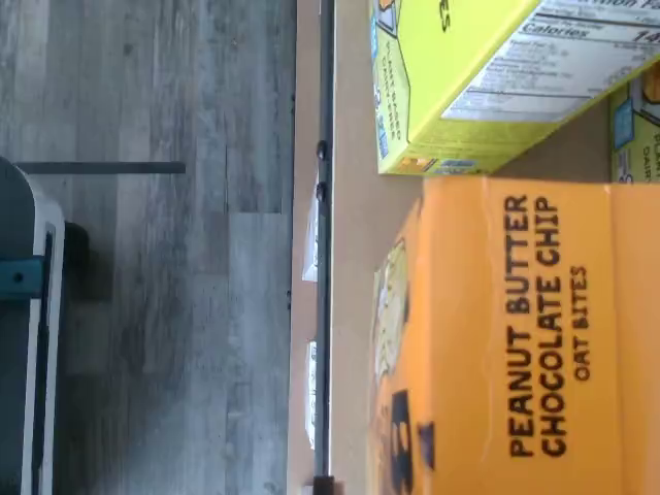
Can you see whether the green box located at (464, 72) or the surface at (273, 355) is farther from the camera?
the surface at (273, 355)
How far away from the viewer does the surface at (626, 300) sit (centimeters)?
11.7 cm
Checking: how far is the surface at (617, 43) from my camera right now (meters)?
0.152 m
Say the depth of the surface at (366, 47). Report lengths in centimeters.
27.9 cm
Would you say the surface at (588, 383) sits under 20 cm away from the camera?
yep
